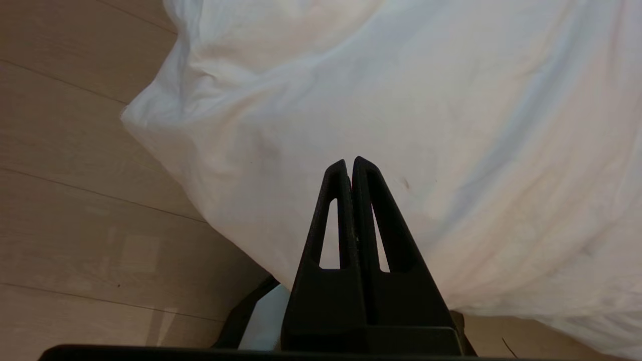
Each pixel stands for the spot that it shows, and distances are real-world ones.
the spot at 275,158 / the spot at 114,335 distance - 0.695 m
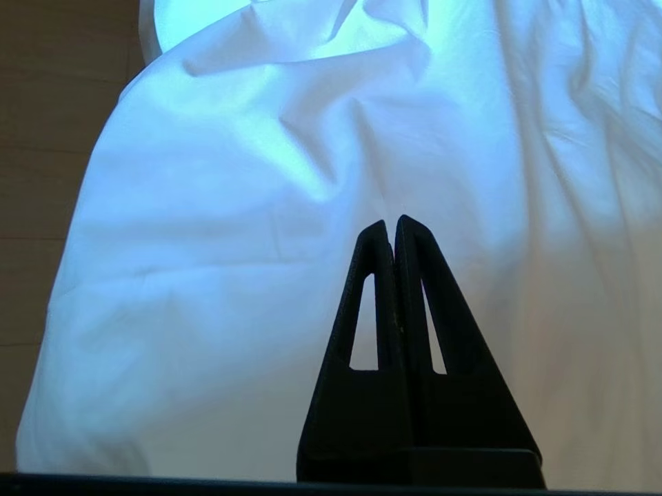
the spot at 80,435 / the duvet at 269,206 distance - 0.139 m
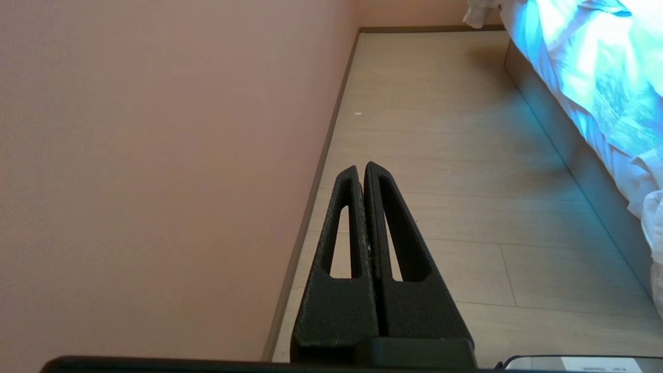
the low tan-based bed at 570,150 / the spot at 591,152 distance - 0.124 m
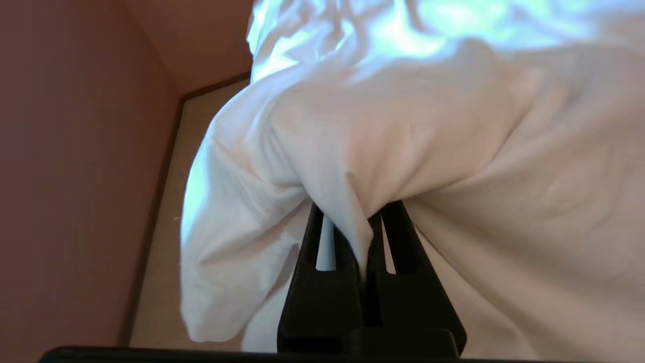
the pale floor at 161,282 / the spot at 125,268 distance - 0.124 m
